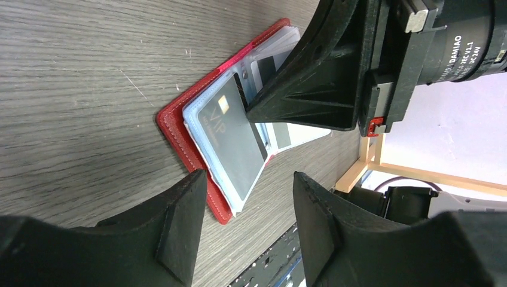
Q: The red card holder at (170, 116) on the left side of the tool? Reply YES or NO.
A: YES
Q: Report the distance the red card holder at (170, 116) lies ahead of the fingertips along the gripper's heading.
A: 0.026 m
